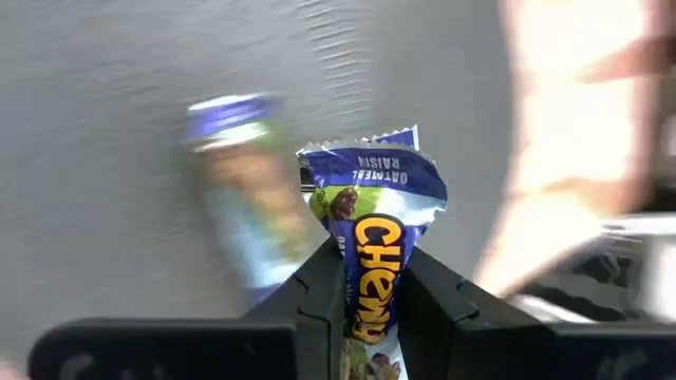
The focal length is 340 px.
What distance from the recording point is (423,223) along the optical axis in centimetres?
7.9

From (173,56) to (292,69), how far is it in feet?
0.183

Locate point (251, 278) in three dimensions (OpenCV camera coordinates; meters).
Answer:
(-0.048, 0.046, 0.185)

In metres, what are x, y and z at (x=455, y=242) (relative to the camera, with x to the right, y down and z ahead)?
(0.097, 0.041, 0.287)

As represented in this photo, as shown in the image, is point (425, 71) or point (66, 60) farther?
point (425, 71)

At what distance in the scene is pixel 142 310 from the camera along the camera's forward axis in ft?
0.521

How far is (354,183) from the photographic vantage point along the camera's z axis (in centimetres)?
7.9

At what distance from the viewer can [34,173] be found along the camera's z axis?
12.7 cm

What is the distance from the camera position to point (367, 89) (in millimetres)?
204

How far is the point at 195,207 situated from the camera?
6.42 inches

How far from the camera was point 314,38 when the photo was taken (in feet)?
0.586

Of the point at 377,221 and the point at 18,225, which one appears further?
the point at 18,225

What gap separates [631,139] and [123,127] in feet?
1.944

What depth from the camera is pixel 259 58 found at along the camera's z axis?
0.540 feet

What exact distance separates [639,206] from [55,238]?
0.696 m

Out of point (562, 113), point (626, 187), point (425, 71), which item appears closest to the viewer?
point (425, 71)

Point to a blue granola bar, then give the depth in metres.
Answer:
(372,206), 0.078 metres

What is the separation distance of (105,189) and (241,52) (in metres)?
0.084
